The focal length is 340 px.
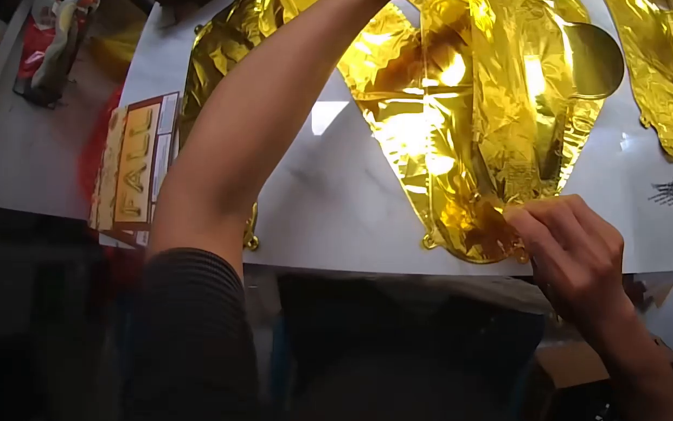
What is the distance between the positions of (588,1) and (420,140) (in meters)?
0.39

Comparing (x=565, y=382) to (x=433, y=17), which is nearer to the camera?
(x=433, y=17)

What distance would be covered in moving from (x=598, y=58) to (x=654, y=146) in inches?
6.24

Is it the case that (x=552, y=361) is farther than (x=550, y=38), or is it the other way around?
(x=552, y=361)

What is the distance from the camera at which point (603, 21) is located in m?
0.32

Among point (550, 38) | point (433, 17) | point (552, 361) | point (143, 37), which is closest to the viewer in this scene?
point (550, 38)

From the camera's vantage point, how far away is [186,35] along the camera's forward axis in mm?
441

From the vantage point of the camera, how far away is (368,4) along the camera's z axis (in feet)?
0.81

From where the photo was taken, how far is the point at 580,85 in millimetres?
269

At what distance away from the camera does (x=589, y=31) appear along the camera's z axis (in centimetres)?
24.4

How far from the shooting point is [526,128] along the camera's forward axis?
274 mm

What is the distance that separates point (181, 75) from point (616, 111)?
59.7cm

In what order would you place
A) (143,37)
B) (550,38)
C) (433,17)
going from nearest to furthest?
(550,38) → (433,17) → (143,37)

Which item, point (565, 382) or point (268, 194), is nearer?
point (268, 194)

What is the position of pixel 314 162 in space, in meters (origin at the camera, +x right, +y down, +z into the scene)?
(-0.025, -0.053, 0.373)

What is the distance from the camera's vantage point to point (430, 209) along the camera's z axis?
0.34 m

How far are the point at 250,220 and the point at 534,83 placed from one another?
344mm

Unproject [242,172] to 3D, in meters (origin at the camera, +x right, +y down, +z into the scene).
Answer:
(-0.066, -0.026, 0.226)

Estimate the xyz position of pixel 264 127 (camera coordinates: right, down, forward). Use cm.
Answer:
(-5.2, -5.9, 22.8)

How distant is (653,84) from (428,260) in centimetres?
41.5

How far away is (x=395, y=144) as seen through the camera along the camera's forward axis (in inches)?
13.97

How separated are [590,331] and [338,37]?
332 mm

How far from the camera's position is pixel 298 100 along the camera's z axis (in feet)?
0.82
